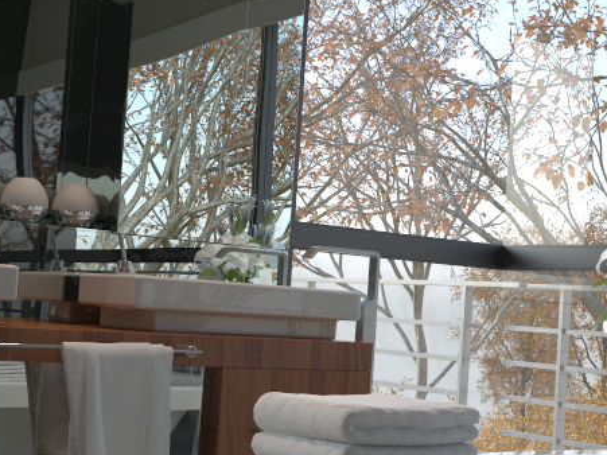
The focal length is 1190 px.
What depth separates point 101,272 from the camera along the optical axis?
3.51 metres

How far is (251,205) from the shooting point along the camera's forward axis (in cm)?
381

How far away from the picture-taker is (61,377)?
299cm

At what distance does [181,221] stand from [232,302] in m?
0.46

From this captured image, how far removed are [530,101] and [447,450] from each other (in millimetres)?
12247

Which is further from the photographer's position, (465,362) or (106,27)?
(465,362)

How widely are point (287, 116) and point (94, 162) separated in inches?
25.3

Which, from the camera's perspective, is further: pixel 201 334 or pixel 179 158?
pixel 179 158

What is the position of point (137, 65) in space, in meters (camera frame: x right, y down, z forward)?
(-0.49, -0.48, 3.58)

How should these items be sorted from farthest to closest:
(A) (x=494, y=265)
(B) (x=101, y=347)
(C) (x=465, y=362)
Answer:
1. (C) (x=465, y=362)
2. (A) (x=494, y=265)
3. (B) (x=101, y=347)

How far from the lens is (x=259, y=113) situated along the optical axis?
12.6ft

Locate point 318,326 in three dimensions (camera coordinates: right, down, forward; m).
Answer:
(0.04, 0.29, 3.51)

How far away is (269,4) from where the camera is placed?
3.87 metres

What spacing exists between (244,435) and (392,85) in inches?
801

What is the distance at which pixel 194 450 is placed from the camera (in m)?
3.20

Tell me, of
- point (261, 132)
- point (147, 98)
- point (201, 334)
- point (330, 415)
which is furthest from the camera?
point (261, 132)

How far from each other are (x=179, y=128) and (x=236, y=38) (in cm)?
36

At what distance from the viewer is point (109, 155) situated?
3613 millimetres

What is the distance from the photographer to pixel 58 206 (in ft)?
11.5

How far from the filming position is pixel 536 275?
16836 mm

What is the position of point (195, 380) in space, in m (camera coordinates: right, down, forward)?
(-0.29, 0.41, 3.21)

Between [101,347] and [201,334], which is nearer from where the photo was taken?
[101,347]

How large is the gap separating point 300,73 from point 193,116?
1.52 feet
